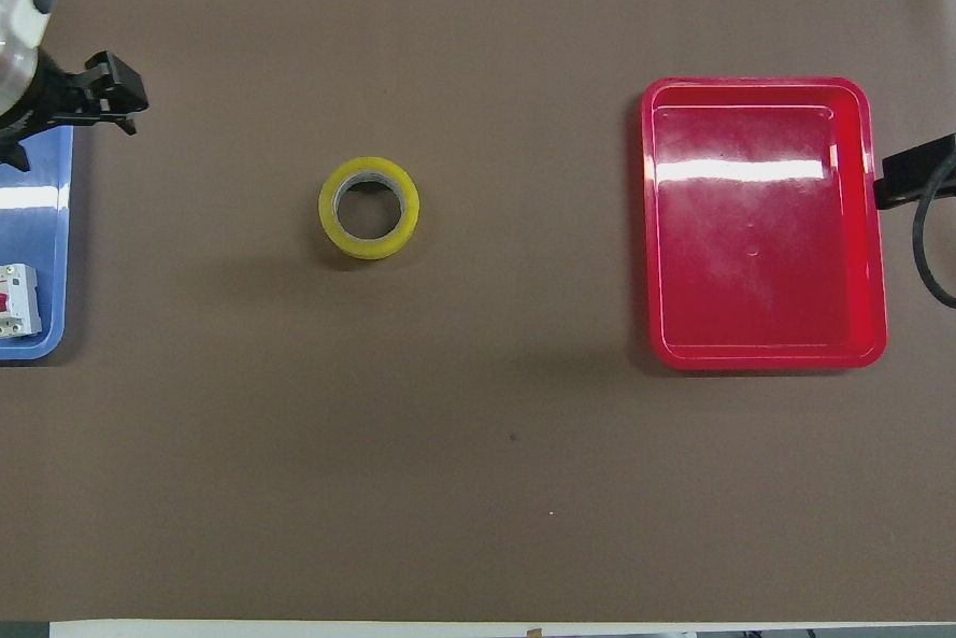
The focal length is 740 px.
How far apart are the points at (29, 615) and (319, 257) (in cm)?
50.4
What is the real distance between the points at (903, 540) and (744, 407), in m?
0.22
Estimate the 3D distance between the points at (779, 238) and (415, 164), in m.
0.43
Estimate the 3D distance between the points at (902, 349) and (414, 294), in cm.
56.0
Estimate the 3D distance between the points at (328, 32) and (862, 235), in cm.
65.9
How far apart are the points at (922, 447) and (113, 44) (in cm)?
104.8
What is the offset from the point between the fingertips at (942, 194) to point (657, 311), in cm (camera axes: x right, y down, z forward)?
-8.6, 10.8, 30.3
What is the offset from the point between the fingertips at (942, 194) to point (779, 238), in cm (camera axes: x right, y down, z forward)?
6.4, 2.6, 32.8
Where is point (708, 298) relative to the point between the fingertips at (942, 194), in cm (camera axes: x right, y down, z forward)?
-2.0, 9.5, 32.4
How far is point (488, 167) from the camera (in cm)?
87.0
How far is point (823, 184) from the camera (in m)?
0.85
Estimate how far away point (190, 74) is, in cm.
88.1
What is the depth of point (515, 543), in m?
0.82
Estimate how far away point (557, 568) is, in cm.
81.6
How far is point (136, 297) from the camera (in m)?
0.85
